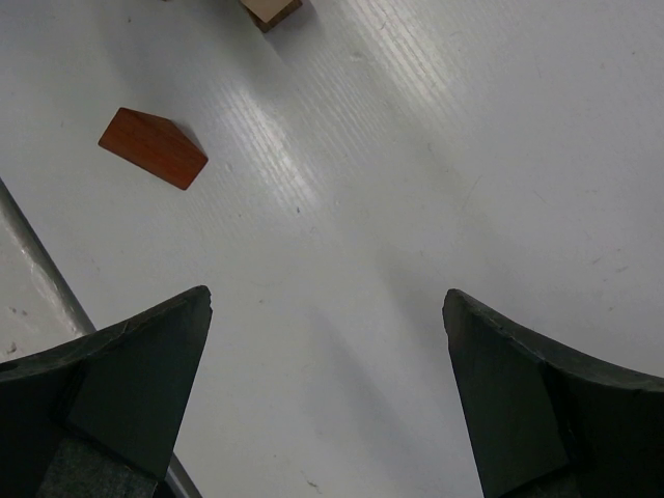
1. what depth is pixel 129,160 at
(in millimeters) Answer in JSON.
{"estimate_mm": 255}
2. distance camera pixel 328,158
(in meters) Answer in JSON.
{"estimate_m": 0.252}
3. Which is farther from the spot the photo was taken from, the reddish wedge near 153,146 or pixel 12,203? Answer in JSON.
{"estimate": "pixel 12,203"}
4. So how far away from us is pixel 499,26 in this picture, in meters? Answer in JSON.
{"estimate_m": 0.219}
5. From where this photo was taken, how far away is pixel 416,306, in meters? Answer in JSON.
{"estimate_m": 0.250}
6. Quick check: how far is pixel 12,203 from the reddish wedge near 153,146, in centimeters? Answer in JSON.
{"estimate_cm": 16.1}
